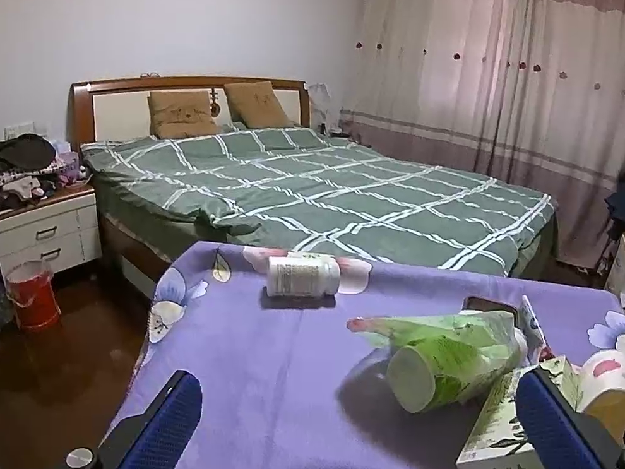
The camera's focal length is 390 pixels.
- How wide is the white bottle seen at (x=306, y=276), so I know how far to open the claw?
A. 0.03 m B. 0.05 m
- B
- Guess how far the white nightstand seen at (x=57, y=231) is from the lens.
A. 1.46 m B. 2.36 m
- A
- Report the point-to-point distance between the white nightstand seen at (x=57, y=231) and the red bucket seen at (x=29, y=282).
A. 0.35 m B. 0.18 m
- A
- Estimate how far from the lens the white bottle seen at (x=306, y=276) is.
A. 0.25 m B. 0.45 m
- B
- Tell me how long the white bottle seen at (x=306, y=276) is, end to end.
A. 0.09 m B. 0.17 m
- A
